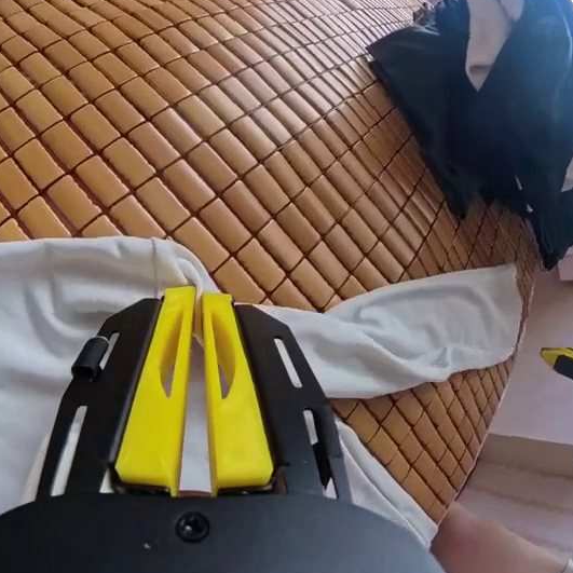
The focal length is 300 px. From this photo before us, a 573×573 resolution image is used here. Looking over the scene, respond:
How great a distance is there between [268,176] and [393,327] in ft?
0.738

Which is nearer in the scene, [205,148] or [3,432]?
[3,432]

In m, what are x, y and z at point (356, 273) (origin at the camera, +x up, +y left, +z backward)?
(0.015, -0.082, -0.353)

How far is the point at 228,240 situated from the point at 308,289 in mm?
97

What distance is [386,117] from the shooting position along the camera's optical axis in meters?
0.449

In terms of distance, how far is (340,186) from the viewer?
0.364 m

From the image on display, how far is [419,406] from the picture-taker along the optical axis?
1.259 ft

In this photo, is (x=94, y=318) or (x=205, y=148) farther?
(x=205, y=148)

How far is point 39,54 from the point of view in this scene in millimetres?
198

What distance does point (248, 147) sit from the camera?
0.309 m

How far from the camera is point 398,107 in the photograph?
469 millimetres

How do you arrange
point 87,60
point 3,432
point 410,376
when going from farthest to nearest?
point 410,376
point 87,60
point 3,432

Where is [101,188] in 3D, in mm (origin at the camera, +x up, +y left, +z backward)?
(91, 161, -228)

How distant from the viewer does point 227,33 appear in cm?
32.4

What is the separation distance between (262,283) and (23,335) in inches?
8.62

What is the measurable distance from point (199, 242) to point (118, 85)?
196 millimetres

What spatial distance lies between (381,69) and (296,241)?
1.298 ft

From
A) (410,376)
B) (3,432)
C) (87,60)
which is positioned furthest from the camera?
(410,376)

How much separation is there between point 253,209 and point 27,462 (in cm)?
31.4

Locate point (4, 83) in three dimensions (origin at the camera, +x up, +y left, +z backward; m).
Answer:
(0.223, 0.276, -0.178)

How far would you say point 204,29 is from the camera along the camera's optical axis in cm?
30.9

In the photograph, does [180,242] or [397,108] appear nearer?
[180,242]

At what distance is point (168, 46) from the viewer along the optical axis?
279mm
